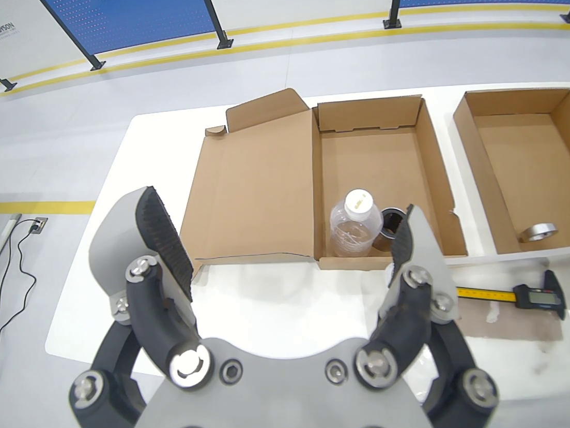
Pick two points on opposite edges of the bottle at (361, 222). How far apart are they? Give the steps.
Actual size ~ 6.7 cm
Opposite edges: (330, 224), (382, 221)
Size in pixels = sqrt((382 - 330)**2 + (224 - 221)**2) = 52 px
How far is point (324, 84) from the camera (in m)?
1.806
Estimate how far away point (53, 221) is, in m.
1.538
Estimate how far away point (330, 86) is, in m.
1.783
